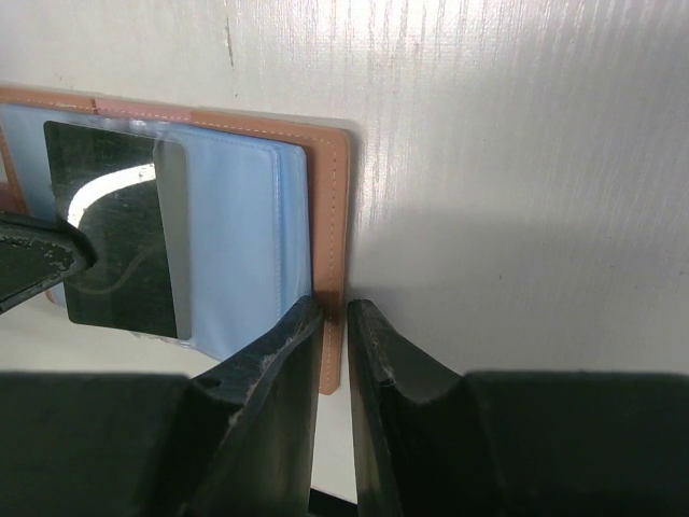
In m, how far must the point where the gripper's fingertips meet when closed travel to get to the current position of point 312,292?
0.01

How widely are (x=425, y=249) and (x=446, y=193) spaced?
0.063ft

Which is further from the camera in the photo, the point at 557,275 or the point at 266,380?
the point at 557,275

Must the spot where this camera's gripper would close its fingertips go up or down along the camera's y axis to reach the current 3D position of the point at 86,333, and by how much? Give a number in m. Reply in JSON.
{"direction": "down", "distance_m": 0.022}

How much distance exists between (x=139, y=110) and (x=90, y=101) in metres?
0.02

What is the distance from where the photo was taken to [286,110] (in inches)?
5.18

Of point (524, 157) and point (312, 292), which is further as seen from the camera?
point (312, 292)

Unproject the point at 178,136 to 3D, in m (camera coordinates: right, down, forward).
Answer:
(-0.055, -0.040, 0.141)

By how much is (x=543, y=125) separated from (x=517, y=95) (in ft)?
0.03

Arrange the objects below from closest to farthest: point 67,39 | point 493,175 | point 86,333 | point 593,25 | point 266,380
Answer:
point 266,380
point 593,25
point 493,175
point 67,39
point 86,333

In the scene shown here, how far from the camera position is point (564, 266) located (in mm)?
120

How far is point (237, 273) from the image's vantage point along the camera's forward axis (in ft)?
0.51

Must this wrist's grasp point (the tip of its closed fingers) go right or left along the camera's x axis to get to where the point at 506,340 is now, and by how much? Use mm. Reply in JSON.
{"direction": "right", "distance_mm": 55}

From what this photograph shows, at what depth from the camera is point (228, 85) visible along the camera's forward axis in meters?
0.14

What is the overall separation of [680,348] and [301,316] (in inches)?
4.22

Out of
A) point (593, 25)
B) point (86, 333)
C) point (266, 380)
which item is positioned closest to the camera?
point (266, 380)

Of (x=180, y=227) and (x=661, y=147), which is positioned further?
(x=180, y=227)

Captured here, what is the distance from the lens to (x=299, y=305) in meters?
0.13

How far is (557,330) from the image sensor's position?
12.8 cm

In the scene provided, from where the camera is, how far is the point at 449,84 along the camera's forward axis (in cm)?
11.3

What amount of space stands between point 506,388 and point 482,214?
97mm

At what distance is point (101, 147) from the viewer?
15.1 cm

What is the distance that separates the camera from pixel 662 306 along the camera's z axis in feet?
0.38

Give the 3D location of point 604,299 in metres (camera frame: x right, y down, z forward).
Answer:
(0.075, 0.013, 0.120)

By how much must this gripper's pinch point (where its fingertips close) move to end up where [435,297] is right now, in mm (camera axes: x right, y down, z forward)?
(33, -5, -11)

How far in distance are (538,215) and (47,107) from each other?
181 mm

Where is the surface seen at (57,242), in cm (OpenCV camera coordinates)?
(-10.9, -0.5, 16.1)
